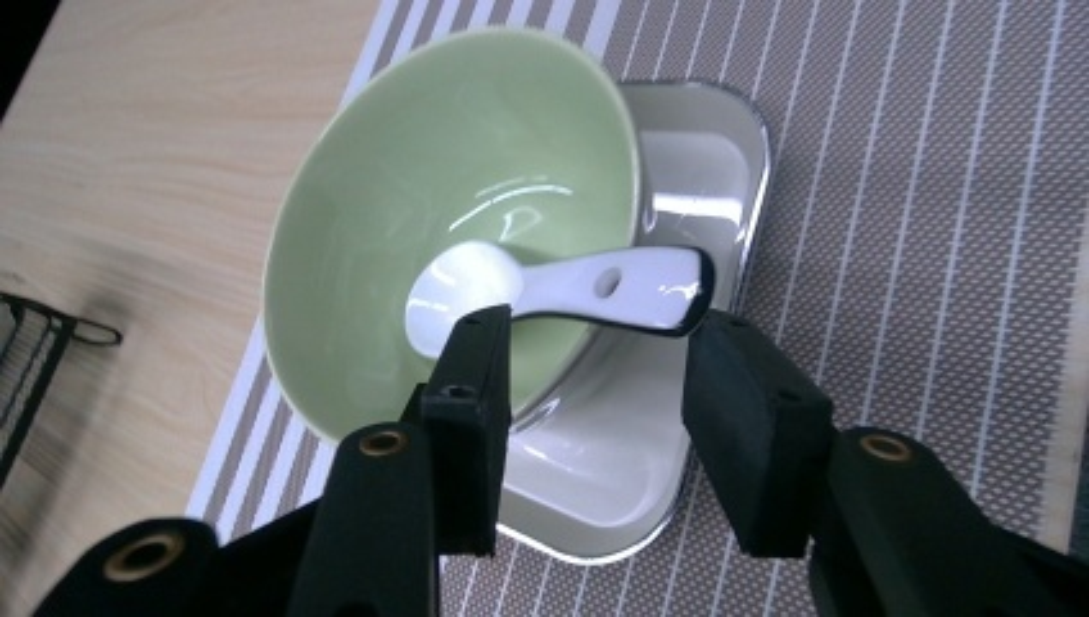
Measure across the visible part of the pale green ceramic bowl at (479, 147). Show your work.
Physical size: about 12.1 cm
Opposite edges: (269, 335), (610, 80)
Apparent size = sqrt((610 - 269)^2 + (335 - 80)^2) = 426 px
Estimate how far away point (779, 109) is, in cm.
18.6
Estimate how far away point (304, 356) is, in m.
0.167
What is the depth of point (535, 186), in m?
0.194
